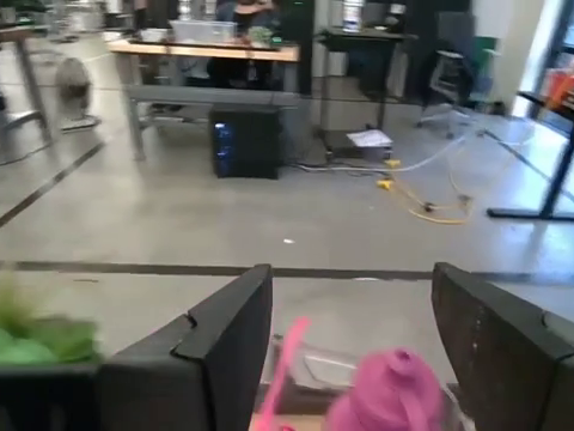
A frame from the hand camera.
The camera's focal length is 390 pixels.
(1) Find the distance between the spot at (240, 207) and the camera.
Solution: 2477 mm
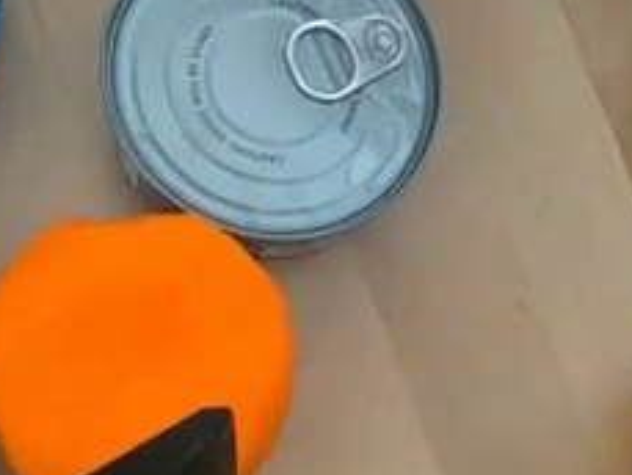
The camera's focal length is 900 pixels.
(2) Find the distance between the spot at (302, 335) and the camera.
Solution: 254 mm
